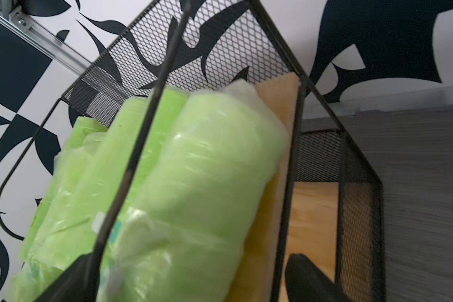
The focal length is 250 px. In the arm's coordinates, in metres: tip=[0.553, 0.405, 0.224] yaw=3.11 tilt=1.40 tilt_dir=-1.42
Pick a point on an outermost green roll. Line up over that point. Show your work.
Outermost green roll: at (181, 188)
Where the gripper would land: (197, 266)
Gap right in the image ≈ 0.010 m, ignoring height (the point only appears left of the landing spot because of the viewpoint)
Gap up in the image ≈ 0.017 m
Image right, in the arm's axes = (cos(yaw), sin(yaw)) = (cos(3.11), sin(3.11)) = (-1.000, 0.032)
Image up, in the arm's axes = (-sin(yaw), cos(yaw)) = (-0.032, -1.000)
Move = gap right × image right + gap up × image up = 0.010 × (-1.000, 0.032) + 0.017 × (-0.032, -1.000) = (-0.011, -0.017) m
Goal = tip + move = (0.553, 0.405) + (-0.011, -0.017) = (0.542, 0.388) m
Length of the move = √((-0.011)² + (-0.017)²) = 0.02025 m
Lined up already (within 0.02 m)? 0.02025 ≥ 0.02, so no
